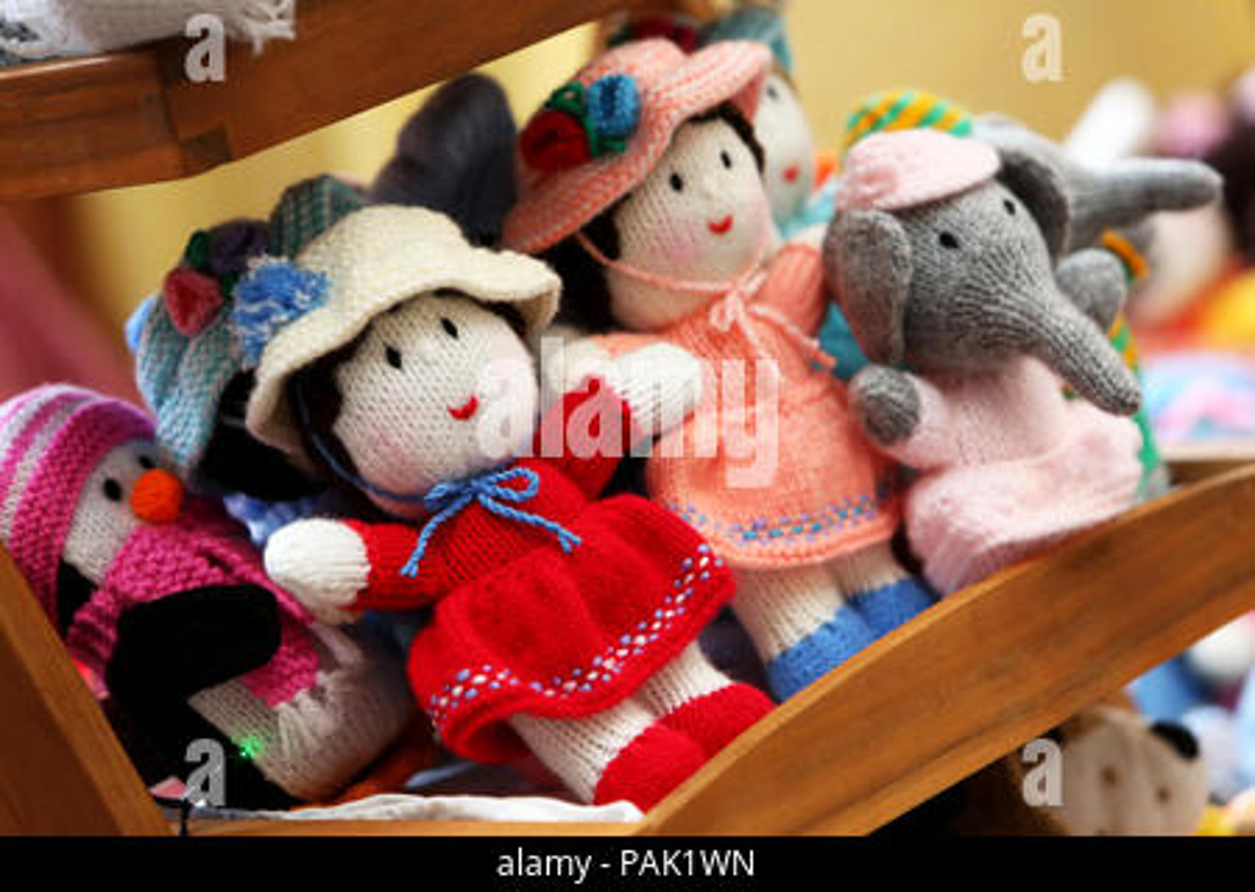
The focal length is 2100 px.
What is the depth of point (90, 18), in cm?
70.5
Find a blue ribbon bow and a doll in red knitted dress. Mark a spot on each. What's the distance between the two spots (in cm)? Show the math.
Blue ribbon bow: pixel (492, 503), depth ≈ 82.5 cm
Doll in red knitted dress: pixel (492, 508), depth ≈ 82.5 cm
Difference across the image ≈ 0.2 cm
Depth difference = 82.5 - 82.5 = 0.0 cm
Distance = sqrt(difference across the image^2 + depth difference^2) = sqrt(0.2^2 + 0.0^2) = 0.2 cm
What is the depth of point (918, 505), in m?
0.886
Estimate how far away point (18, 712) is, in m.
0.740
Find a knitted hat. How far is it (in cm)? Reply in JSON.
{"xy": [369, 291], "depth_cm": 79.7}
